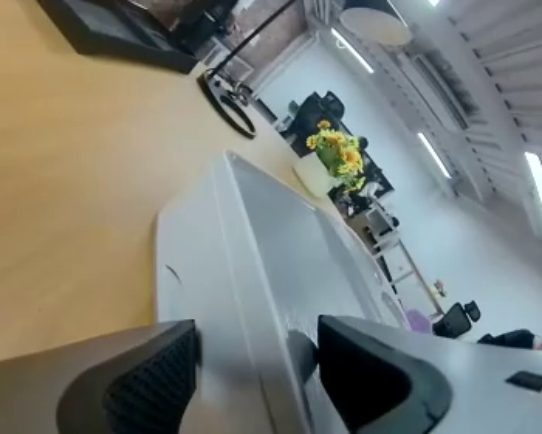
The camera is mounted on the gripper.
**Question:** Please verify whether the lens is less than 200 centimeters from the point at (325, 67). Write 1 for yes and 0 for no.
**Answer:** 0

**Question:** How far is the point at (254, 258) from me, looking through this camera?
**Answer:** Roughly 10.0 centimeters.

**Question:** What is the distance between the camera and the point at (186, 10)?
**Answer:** I'd estimate 176.3 centimeters.

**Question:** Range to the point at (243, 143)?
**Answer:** It's 46.8 centimeters away.

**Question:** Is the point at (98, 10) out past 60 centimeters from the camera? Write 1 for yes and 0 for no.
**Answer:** 0

